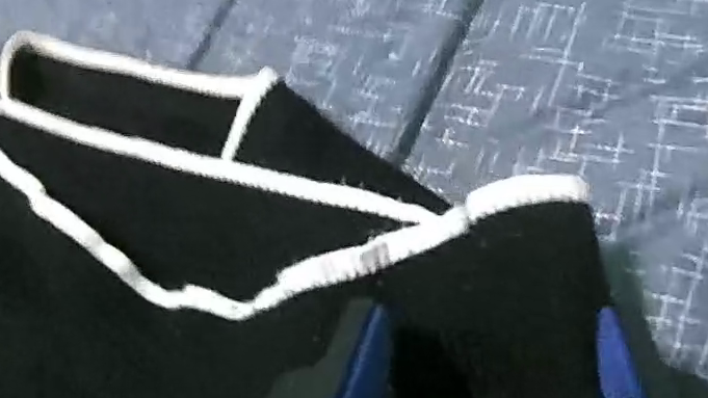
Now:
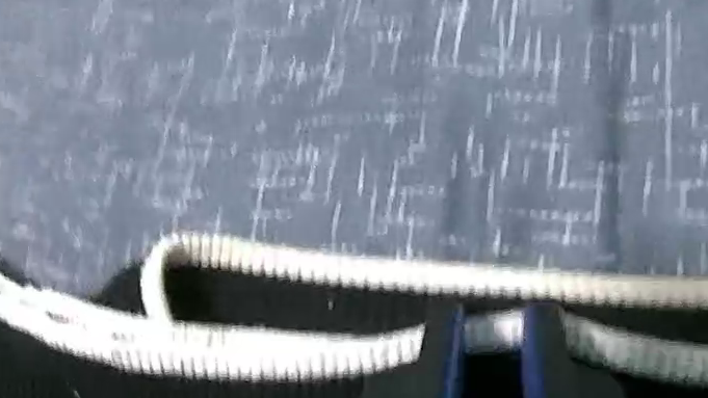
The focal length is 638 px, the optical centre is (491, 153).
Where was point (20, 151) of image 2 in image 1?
[0, 4]
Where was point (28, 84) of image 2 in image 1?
out of view
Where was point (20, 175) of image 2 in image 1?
out of view
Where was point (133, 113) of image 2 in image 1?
out of view
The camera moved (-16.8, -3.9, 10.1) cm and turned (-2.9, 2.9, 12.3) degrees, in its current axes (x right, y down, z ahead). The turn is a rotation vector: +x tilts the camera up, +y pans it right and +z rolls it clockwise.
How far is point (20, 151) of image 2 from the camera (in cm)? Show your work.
Match in image 1: (0, 4)
Lens distortion: too large to triangulate
Depth ≈ 18.7 cm
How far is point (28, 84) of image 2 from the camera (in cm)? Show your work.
Match in image 1: out of view, so can't triangulate
Depth ≈ 20.2 cm
